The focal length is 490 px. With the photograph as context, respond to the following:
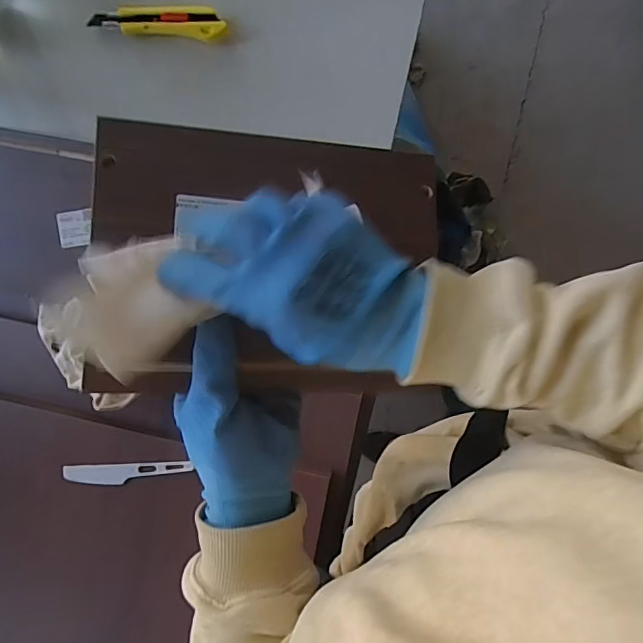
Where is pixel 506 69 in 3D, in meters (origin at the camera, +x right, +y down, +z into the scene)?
(0.506, -0.689, 1.344)

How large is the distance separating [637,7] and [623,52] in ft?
0.38

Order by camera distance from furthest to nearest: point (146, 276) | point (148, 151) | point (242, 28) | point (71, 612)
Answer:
point (71, 612) > point (242, 28) > point (148, 151) > point (146, 276)

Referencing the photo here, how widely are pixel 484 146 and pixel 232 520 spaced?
1338 millimetres

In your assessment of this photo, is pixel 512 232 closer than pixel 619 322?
No

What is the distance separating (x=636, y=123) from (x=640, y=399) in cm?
142.2

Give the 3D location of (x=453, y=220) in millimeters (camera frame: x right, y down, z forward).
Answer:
(232, -176, 857)

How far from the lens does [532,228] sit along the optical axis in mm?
1464

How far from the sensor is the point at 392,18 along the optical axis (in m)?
0.54

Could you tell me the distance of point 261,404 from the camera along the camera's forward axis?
0.34 metres

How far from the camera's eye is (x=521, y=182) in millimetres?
1425

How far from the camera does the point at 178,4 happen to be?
0.57 metres

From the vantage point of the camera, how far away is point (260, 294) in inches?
10.41

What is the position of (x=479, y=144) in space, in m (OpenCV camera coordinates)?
(0.447, -0.500, 1.385)

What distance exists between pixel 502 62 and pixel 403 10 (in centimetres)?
96.8

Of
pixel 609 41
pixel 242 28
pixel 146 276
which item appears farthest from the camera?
pixel 609 41

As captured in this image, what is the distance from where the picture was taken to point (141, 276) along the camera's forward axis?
305mm

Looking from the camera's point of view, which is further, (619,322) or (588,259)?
(588,259)

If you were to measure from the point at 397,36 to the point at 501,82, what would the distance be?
0.97 meters

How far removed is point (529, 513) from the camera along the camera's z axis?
22.6 centimetres

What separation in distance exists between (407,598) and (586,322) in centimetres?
16.8

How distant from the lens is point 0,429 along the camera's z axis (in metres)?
0.58
